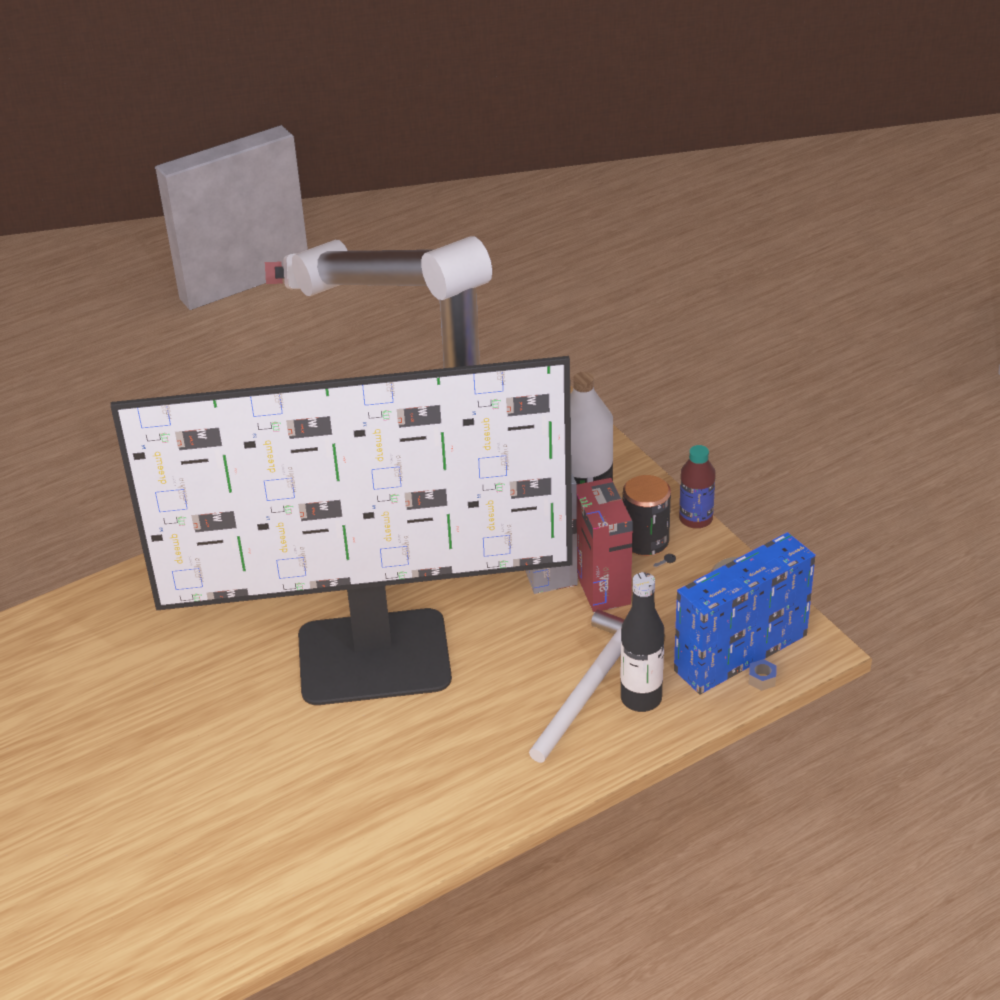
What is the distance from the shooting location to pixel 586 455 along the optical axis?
2712 mm

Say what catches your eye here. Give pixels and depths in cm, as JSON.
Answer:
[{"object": "box", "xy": [603, 545], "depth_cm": 265.5}, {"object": "can", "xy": [648, 513], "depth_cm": 276.9}]

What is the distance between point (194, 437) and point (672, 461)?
1947mm

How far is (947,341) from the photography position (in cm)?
446.0

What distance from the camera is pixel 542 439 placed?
2.447 metres

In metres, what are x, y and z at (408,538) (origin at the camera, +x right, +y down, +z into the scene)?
(-0.128, 0.054, 2.534)

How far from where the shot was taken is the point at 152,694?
2.645 m

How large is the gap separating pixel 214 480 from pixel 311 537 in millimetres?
168

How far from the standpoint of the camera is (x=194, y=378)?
4.457 metres

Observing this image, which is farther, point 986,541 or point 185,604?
point 986,541

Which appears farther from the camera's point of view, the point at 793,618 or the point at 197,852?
the point at 793,618

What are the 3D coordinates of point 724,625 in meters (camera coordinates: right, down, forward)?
(0.315, 0.176, 2.543)

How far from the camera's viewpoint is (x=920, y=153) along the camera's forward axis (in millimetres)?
5140

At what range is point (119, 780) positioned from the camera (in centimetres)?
252.3

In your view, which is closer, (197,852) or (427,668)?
(197,852)

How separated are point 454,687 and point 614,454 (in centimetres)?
58.2

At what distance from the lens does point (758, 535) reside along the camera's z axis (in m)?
3.950

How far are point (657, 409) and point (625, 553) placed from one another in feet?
5.438
